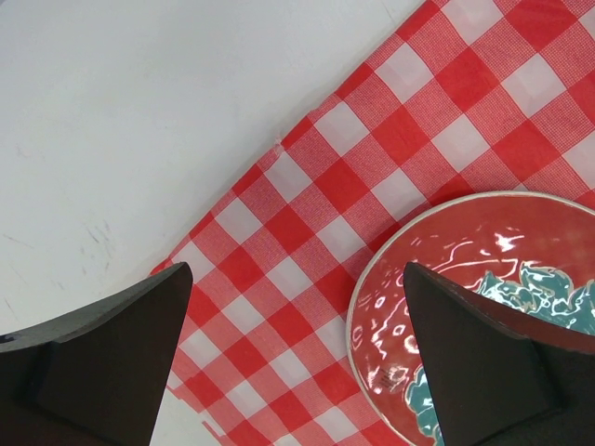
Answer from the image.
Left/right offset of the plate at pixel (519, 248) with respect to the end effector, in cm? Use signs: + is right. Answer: 15.8
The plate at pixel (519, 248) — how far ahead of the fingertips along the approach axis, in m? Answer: 0.071
